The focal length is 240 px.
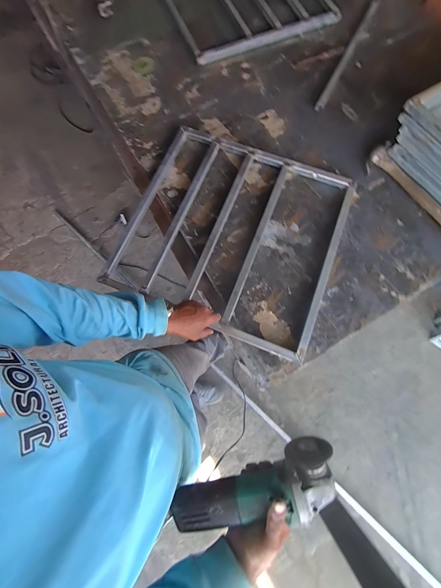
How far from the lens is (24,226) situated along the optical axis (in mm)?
1470

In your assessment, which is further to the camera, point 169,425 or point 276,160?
point 276,160

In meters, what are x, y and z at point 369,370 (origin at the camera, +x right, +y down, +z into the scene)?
(0.783, 0.404, 1.240)

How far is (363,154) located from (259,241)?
43.5cm

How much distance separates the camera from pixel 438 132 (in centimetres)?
57.5

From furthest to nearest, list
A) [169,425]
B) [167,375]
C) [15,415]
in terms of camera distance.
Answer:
[167,375]
[169,425]
[15,415]

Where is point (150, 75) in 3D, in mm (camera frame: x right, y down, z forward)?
(-238, -739, 794)

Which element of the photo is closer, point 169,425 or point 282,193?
point 169,425

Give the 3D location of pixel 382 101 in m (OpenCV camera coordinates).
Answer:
(0.532, -0.632, 0.777)

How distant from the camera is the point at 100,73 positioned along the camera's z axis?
2.637ft

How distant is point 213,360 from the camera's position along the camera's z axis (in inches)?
42.80

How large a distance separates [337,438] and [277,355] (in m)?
0.946

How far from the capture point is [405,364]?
4.084 feet

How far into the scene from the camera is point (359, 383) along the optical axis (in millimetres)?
1260

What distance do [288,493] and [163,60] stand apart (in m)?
1.233

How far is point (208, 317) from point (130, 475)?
325 millimetres

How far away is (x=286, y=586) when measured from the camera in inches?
41.27

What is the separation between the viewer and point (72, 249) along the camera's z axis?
4.840ft

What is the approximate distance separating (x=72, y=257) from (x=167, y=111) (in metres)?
1.101

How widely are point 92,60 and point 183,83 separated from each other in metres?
0.342

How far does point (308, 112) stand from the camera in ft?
2.486

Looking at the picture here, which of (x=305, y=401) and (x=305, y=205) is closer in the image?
(x=305, y=205)

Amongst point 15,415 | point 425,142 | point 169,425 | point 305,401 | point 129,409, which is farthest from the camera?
point 305,401
